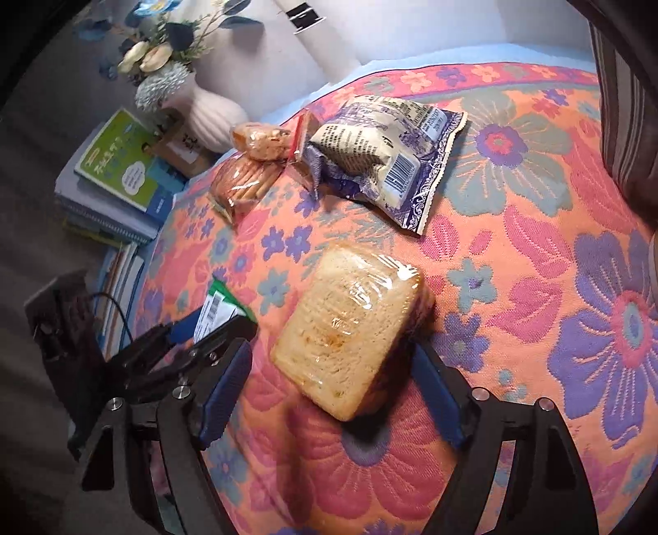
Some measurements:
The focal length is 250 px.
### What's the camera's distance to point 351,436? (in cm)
about 11.8 centimeters

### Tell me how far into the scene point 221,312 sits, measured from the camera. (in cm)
about 18.5 centimeters

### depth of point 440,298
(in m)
about 0.125 meters

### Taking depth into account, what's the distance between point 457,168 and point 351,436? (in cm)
about 18.1 centimeters

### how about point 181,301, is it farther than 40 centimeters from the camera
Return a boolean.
false

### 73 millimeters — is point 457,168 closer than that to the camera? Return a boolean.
false

